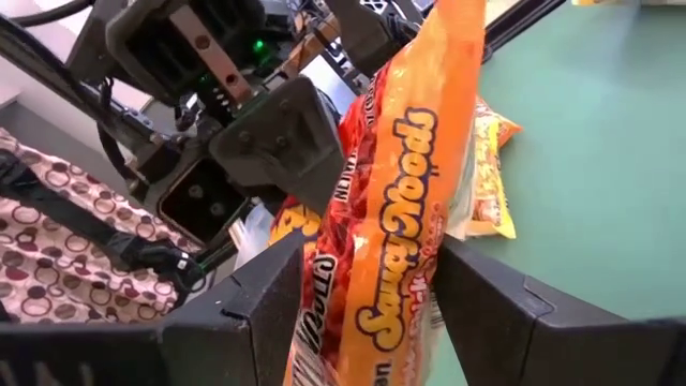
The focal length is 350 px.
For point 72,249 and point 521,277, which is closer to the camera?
point 521,277

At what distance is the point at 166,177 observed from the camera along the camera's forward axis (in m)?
0.19

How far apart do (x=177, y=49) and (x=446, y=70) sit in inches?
4.77

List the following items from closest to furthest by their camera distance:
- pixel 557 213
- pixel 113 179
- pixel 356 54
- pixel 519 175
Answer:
pixel 557 213 < pixel 519 175 < pixel 356 54 < pixel 113 179

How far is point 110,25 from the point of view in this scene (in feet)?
0.44

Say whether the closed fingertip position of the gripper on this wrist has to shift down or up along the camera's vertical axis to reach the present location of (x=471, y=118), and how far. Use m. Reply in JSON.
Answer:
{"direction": "up", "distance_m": 0.038}

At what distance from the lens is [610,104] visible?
329 mm

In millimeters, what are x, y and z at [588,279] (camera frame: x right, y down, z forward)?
(180, 63, 254)

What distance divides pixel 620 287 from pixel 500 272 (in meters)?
0.23

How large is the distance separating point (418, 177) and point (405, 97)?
0.02 m

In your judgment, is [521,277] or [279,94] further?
[279,94]

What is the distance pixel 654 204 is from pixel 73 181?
2.73 m

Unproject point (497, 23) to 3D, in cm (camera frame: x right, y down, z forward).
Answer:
(23.9, -26.0, 53.3)

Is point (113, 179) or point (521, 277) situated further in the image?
point (113, 179)

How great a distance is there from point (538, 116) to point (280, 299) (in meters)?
0.40

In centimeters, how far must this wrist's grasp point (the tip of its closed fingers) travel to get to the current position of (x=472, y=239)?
26.2

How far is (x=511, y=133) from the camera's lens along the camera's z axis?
1.253 ft

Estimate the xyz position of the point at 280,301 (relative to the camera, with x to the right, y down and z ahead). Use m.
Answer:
(-0.013, 0.024, 0.077)

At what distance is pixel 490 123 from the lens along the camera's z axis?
1.231 feet

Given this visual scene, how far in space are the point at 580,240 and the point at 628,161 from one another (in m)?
0.08

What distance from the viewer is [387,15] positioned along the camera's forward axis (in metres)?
0.44

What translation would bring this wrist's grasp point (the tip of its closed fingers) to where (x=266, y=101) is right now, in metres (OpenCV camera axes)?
(-0.045, -0.061, 0.051)

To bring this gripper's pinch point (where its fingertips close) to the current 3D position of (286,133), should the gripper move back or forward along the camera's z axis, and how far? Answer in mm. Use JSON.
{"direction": "forward", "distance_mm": 59}

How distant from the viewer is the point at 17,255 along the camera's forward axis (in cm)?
189.1

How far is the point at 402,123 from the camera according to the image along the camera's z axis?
0.09 m

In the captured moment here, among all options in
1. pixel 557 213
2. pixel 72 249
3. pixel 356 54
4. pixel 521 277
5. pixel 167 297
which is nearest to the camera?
pixel 521 277

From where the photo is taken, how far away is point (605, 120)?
0.32m
